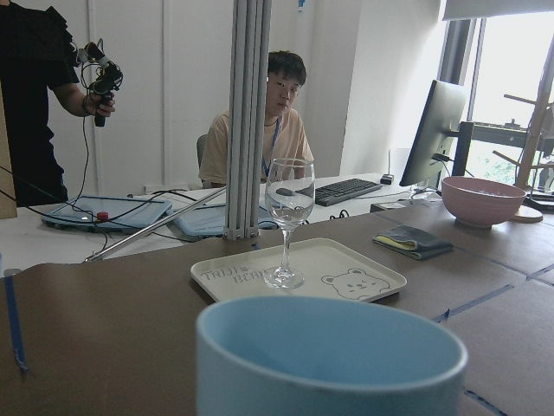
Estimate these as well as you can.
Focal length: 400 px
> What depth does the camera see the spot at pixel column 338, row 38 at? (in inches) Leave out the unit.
98.7
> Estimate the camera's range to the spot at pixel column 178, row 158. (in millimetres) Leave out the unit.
2684
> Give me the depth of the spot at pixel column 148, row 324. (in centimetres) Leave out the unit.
51.8
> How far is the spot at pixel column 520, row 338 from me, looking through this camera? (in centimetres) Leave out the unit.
55.1
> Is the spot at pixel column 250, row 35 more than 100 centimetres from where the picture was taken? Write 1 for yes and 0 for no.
0
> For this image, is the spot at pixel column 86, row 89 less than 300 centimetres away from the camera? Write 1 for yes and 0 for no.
1
